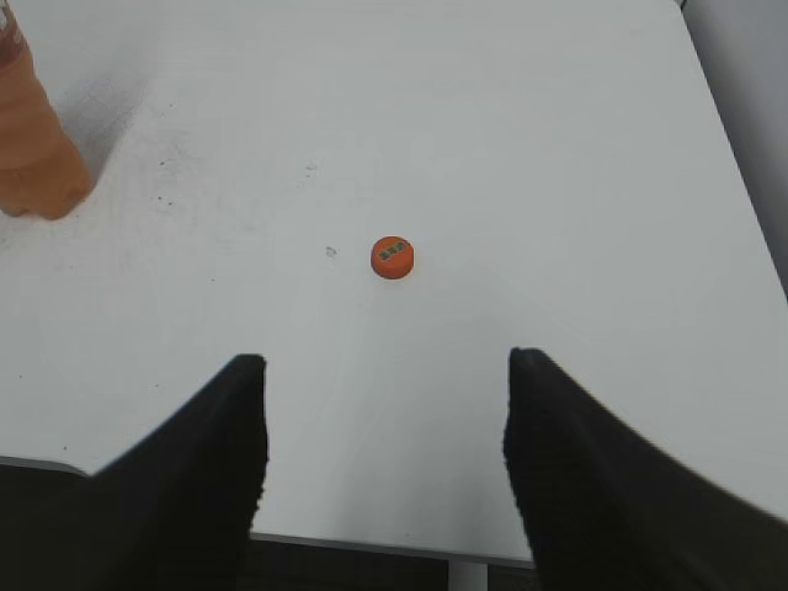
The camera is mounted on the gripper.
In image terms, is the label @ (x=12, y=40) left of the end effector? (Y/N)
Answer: Y
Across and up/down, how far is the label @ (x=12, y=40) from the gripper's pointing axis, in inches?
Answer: 8.0 inches to the left, then 2.0 inches up
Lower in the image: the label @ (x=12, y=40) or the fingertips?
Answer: the fingertips
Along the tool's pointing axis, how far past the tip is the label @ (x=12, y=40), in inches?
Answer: 10.4 inches
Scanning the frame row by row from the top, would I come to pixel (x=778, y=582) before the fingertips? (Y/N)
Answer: N
